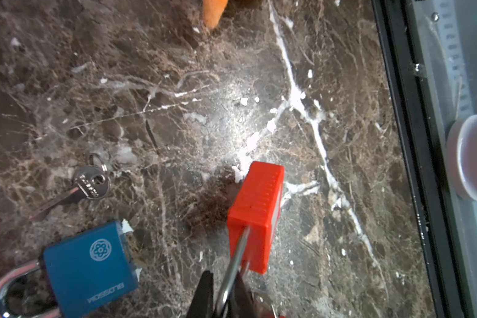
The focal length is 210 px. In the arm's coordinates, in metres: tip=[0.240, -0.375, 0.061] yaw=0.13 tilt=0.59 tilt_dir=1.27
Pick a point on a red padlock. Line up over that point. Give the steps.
Red padlock: pixel (256, 214)
Going straight down, the gripper lands at: (199, 249)
Offset right in the picture ≈ 0.019 m
Offset up in the picture ≈ 0.028 m
Picture right, in the arm's axes = (cos(yaw), sin(yaw)) = (cos(0.13), sin(0.13)) = (0.992, 0.130)
Picture up, in the arm's axes = (-sin(yaw), cos(yaw)) = (-0.130, 0.992)
Move = offset right · picture right + offset up · picture up = 0.019 · (0.992, 0.130) + 0.028 · (-0.130, 0.992) = (0.015, 0.030) m
New position = tip + move = (0.240, -0.375) + (0.015, 0.030) = (0.255, -0.345) m
Length of the move = √(0.015² + 0.030²) = 0.034 m
Lined up before moving (within 0.02 m)? 0.034 ≥ 0.02, so no
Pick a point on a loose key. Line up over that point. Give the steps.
Loose key: pixel (84, 184)
Going straight down, the gripper lands at: (199, 249)
Offset right in the picture ≈ -0.066 m
Offset up in the picture ≈ 0.041 m
Picture right, in the arm's axes = (cos(yaw), sin(yaw)) = (cos(0.13), sin(0.13)) = (0.992, 0.130)
Picture up, in the arm's axes = (-sin(yaw), cos(yaw)) = (-0.130, 0.992)
Move = offset right · picture right + offset up · picture up = -0.066 · (0.992, 0.130) + 0.041 · (-0.130, 0.992) = (-0.071, 0.032) m
New position = tip + move = (0.240, -0.375) + (-0.071, 0.032) = (0.169, -0.343) m
Length of the move = √((-0.071)² + 0.032²) = 0.078 m
Lined up before moving (within 0.02 m)? 0.078 ≥ 0.02, so no
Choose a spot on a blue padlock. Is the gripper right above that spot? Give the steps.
Blue padlock: pixel (87, 268)
Going straight down, the gripper lands at: (199, 249)
Offset right in the picture ≈ -0.060 m
Offset up in the picture ≈ 0.001 m
Picture right, in the arm's axes = (cos(yaw), sin(yaw)) = (cos(0.13), sin(0.13)) = (0.992, 0.130)
Picture up, in the arm's axes = (-sin(yaw), cos(yaw)) = (-0.130, 0.992)
Move = offset right · picture right + offset up · picture up = -0.060 · (0.992, 0.130) + 0.001 · (-0.130, 0.992) = (-0.060, -0.007) m
New position = tip + move = (0.240, -0.375) + (-0.060, -0.007) = (0.180, -0.382) m
Length of the move = √((-0.060)² + (-0.007)²) = 0.060 m
Lined up (within 0.02 m)? 0.060 ≥ 0.02, so no
